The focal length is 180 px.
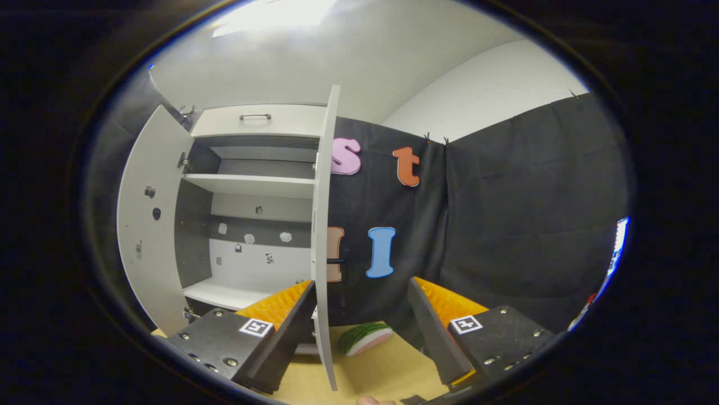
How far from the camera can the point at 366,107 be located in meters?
2.159

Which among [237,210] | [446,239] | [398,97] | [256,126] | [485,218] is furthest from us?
[398,97]

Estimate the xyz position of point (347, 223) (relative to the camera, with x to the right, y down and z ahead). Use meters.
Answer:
(-0.053, 0.094, 0.823)

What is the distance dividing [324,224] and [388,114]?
2667 mm

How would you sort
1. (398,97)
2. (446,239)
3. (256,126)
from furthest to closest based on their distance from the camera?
1. (398,97)
2. (446,239)
3. (256,126)

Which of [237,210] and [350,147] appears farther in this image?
[350,147]

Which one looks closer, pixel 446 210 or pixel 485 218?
pixel 485 218

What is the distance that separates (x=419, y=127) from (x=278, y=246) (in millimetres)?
1737

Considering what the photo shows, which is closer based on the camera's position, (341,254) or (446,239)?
(341,254)

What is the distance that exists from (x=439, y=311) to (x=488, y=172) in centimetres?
100.9

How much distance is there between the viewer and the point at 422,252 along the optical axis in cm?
89.9

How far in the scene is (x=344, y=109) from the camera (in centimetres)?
220.2

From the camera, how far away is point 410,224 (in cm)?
93.8

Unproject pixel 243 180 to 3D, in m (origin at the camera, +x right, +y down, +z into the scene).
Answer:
(-0.330, -0.083, 0.432)

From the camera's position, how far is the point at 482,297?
630 millimetres

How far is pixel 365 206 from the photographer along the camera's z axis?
861 millimetres

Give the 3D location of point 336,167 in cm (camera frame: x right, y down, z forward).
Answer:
(-10.8, -20.5, 83.1)

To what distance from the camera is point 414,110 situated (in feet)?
5.779

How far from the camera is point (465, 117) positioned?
107.8cm

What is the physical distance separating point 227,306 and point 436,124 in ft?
6.481

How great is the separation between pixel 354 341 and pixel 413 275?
0.511 m

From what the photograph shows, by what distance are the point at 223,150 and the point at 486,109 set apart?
1611 mm

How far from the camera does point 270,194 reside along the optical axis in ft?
2.063
